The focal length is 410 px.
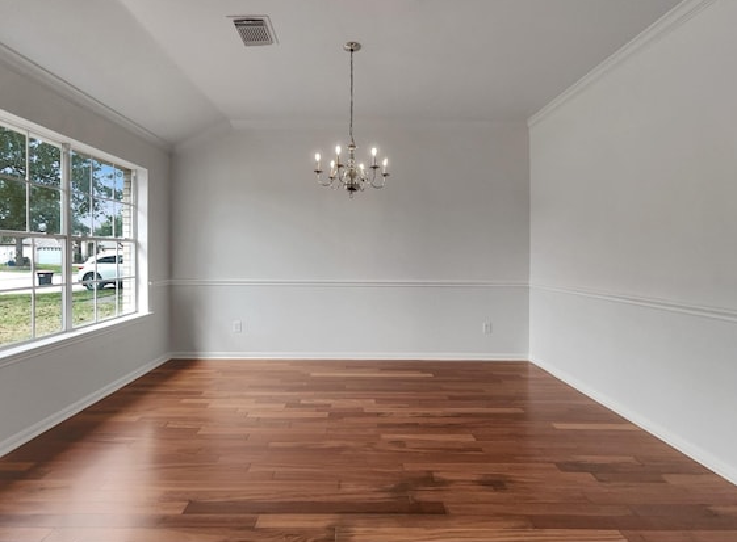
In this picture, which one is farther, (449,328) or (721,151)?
(449,328)

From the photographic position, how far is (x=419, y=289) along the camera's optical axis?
4.84 m

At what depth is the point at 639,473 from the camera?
2350 mm

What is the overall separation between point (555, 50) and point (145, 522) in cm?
398

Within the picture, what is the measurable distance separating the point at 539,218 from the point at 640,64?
1.85 m

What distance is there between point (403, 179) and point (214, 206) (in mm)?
2253

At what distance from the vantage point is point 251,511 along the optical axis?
6.32 feet

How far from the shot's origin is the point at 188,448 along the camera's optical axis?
8.39 feet

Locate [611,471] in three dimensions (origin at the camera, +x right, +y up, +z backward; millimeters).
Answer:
(1393, -1157, -2359)

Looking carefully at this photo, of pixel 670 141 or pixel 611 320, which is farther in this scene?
pixel 611 320

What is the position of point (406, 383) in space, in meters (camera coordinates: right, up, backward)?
(0.37, -1.10, -3.95)

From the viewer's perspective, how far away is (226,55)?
318cm

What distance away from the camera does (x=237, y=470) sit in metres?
2.30

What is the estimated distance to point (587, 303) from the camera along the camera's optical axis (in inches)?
146

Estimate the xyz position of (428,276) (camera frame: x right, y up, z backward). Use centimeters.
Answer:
(71, -7, -483)

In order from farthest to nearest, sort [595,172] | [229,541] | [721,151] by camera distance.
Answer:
[595,172] > [721,151] > [229,541]

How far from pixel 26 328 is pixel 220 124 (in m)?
2.91

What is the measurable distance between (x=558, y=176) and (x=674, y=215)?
5.26ft

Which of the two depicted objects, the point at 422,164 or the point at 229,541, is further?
the point at 422,164

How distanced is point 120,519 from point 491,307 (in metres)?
4.06

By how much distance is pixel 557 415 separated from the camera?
3188 mm

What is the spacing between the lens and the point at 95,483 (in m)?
2.13

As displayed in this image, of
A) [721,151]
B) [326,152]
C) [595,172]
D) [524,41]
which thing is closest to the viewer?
[721,151]
